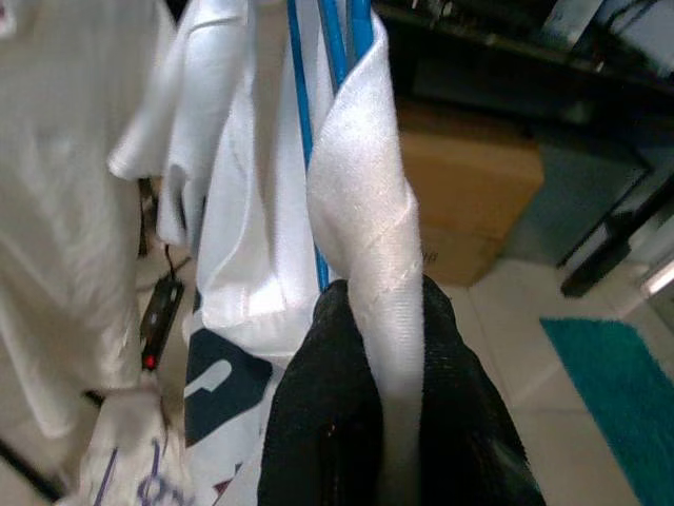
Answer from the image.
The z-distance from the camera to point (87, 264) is 410mm.
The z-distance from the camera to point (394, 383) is 59mm.
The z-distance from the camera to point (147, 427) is 765mm.
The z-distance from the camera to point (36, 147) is 312mm.
